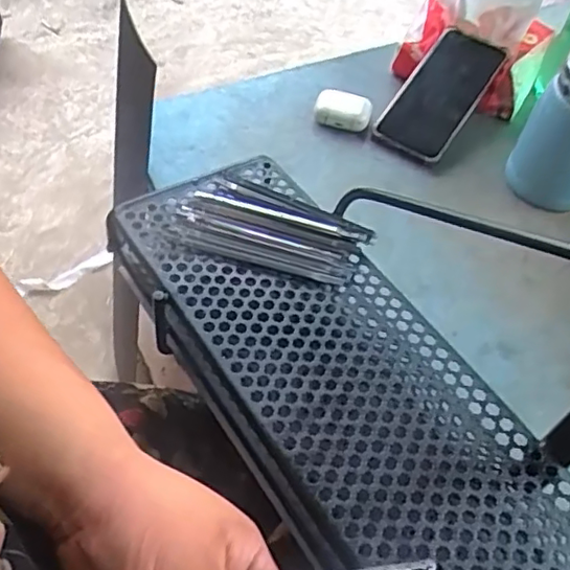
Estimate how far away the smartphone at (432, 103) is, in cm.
70.7
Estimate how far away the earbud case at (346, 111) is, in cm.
69.1
